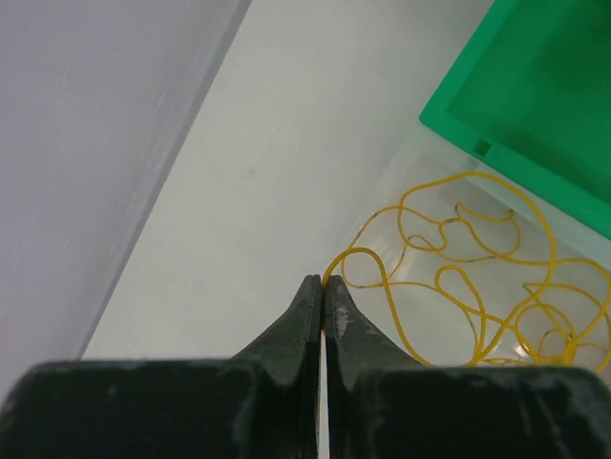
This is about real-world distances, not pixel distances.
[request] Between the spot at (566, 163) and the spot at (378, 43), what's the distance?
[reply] approx 15.4 cm
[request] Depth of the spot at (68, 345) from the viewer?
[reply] 49.3 cm, roughly.
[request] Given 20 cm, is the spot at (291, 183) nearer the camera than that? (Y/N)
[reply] N
